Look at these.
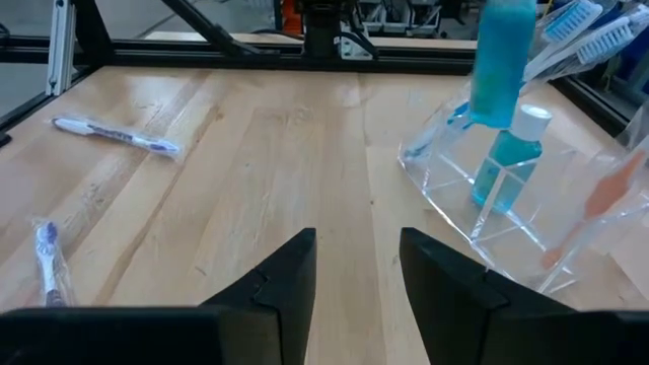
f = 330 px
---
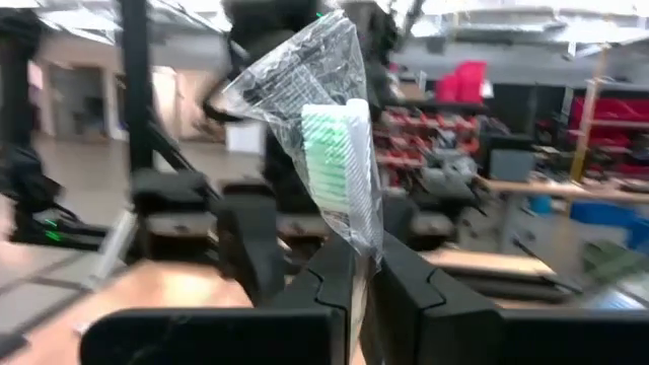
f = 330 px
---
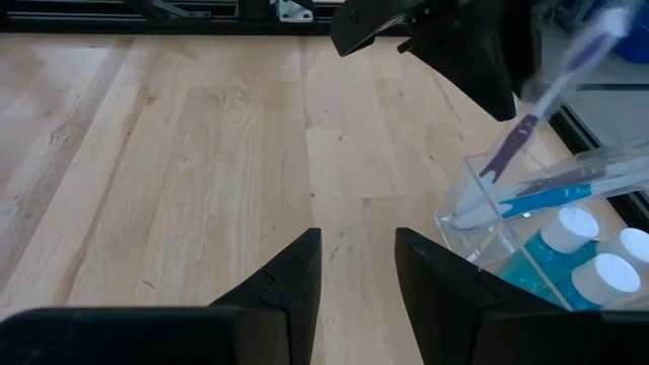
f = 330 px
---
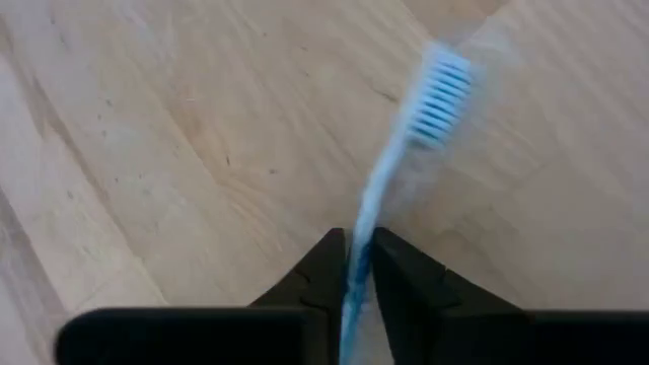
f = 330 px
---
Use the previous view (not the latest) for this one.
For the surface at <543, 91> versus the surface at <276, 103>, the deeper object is the surface at <276, 103>.
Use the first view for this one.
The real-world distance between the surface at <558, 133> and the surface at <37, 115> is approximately 26 inches.
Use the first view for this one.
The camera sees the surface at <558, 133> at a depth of 16 inches.
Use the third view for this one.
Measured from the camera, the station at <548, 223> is 8 inches away.
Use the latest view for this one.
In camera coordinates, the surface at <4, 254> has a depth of 5 inches.
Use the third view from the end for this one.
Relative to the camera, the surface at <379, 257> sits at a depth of 3 inches.
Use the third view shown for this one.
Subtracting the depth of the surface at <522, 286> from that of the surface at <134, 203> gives 3 inches.
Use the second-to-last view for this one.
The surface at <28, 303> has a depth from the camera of 9 inches.
